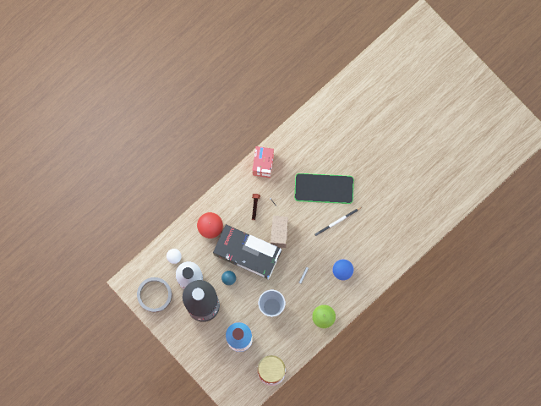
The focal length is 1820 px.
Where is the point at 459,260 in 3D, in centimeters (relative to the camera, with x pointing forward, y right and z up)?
(560.4, 58.3, -17.9)

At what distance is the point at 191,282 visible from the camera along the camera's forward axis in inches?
183.19

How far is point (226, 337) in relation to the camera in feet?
15.513

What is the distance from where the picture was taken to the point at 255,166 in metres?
4.849

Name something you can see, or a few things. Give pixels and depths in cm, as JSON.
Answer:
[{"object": "bottle", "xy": [238, 337], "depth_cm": 467.7}]

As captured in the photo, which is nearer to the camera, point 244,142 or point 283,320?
point 283,320

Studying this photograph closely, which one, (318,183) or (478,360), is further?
(478,360)

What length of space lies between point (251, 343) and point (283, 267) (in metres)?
0.223

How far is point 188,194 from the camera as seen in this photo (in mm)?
5640

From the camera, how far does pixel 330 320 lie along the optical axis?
15.809 feet

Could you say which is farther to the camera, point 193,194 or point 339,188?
point 193,194

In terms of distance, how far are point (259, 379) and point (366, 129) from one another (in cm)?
73.6

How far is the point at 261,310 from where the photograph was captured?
4.765 metres

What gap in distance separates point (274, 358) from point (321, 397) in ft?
2.734

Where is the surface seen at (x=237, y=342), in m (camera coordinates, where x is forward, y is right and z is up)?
(4.706, -0.084, -0.360)

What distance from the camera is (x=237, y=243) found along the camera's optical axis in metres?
4.840

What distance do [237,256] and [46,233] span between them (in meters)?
0.998

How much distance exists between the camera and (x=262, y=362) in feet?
15.564
